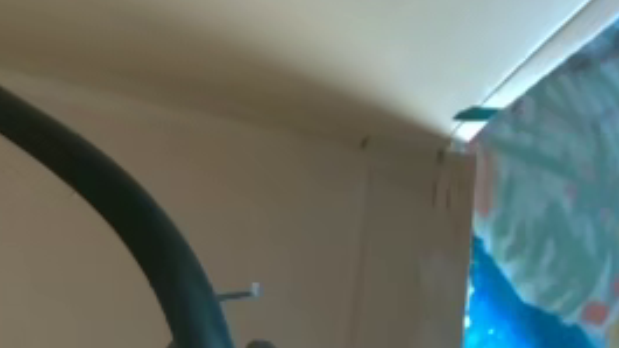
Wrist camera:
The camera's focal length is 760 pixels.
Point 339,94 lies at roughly 890 mm from the camera.
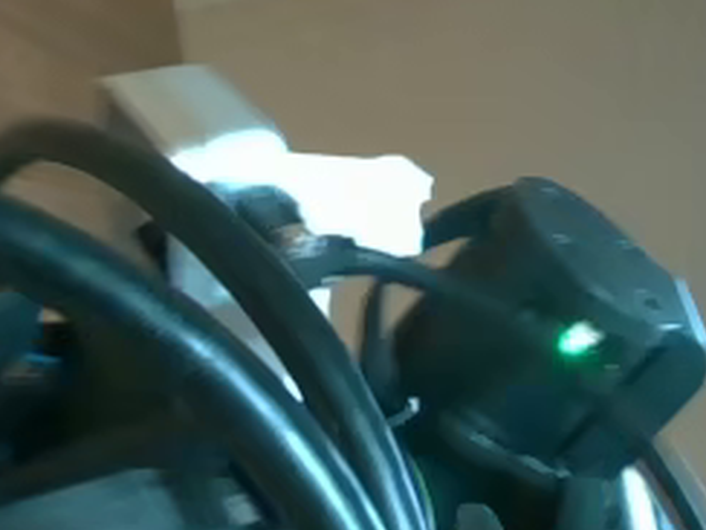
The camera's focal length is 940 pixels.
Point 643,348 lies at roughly 230 mm from the camera.
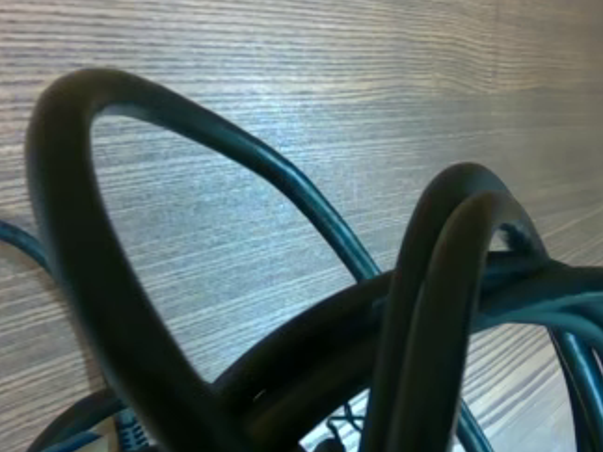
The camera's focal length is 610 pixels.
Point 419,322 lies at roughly 71 mm from the camera.
